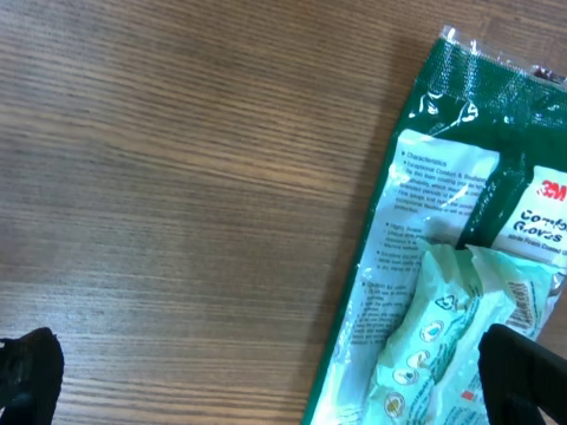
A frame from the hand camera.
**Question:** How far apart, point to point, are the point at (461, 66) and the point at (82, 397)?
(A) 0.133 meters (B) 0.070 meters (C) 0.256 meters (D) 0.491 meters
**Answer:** C

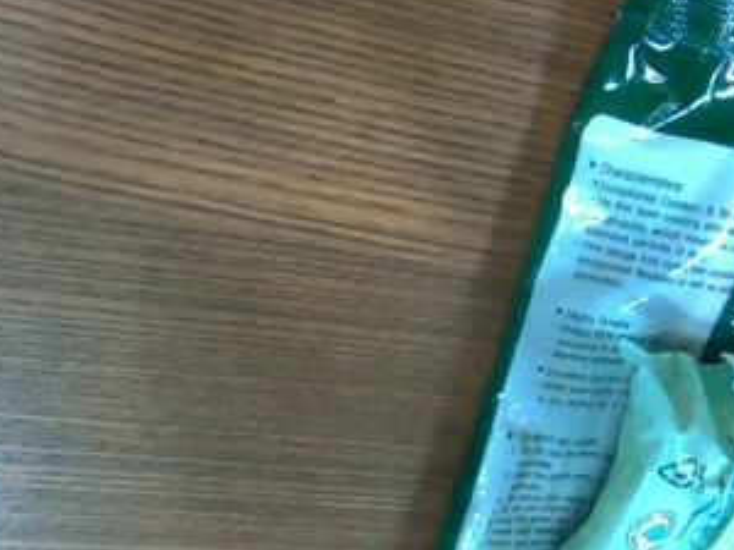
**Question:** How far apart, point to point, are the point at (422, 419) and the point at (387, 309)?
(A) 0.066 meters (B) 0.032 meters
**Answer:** B

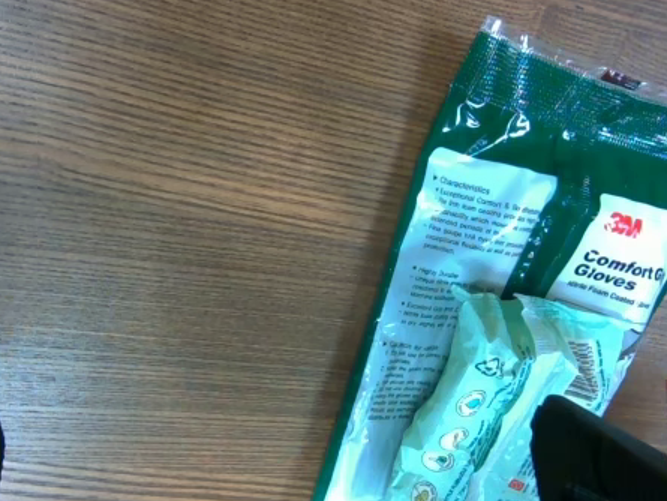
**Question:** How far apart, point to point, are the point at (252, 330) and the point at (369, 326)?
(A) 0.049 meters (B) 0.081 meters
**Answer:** A

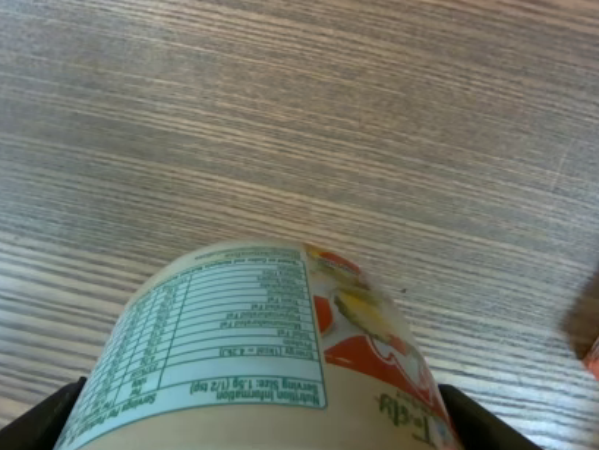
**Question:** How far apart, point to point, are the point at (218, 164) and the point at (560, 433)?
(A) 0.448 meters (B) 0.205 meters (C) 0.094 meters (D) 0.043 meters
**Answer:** B

